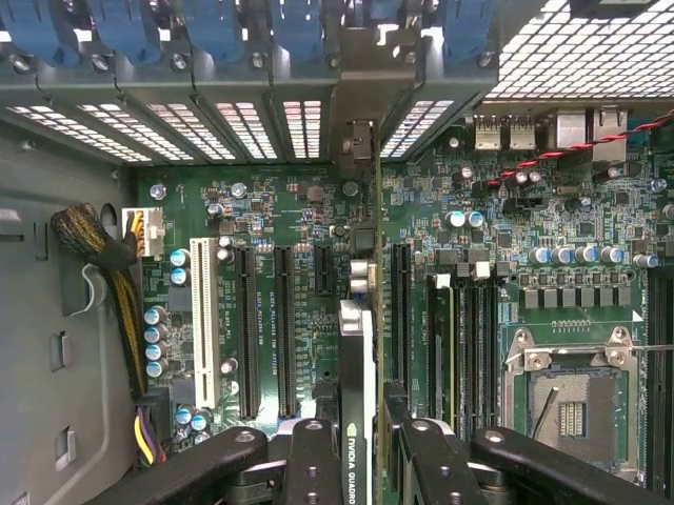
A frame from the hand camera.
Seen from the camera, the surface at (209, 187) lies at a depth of 22 cm.
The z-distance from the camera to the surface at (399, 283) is 22 cm.
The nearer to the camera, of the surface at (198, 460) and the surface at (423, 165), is the surface at (198, 460).
